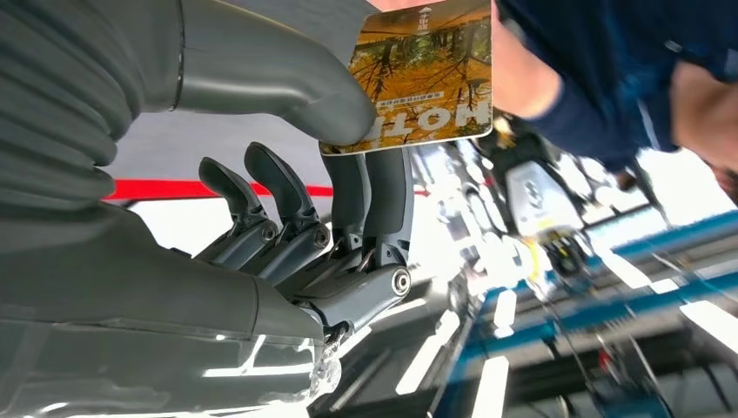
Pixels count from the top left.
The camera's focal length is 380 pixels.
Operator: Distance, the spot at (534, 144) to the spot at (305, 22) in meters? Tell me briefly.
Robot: approx 1.26 metres
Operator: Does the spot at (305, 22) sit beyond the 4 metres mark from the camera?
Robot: no
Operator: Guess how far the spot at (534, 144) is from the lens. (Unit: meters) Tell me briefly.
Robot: About 1.81 metres from the camera.
